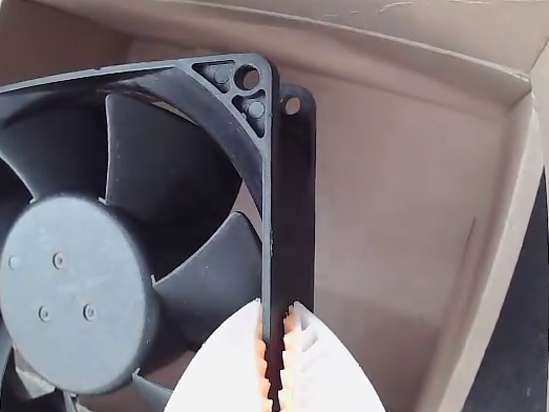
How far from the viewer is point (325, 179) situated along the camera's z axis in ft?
0.747

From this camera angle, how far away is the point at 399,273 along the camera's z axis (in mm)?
221

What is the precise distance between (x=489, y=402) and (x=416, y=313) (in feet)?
0.170

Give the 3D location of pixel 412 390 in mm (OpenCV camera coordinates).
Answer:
(57, 76, 222)

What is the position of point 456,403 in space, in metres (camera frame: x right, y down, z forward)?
(0.047, 0.051, 0.136)

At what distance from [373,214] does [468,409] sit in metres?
0.092

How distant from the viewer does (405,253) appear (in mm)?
220

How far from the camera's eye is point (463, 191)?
0.211 metres

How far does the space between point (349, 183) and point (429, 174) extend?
32mm

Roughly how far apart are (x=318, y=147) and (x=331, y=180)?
0.045 ft

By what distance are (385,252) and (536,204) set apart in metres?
0.064

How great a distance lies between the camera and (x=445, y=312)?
0.709 feet

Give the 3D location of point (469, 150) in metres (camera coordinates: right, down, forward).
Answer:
(0.074, -0.021, 0.209)

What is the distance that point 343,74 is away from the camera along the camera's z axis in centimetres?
21.5

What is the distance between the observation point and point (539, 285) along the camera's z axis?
20.5 cm

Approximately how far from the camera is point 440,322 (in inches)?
8.55

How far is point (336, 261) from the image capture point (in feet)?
0.750

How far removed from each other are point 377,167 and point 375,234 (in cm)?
2.6
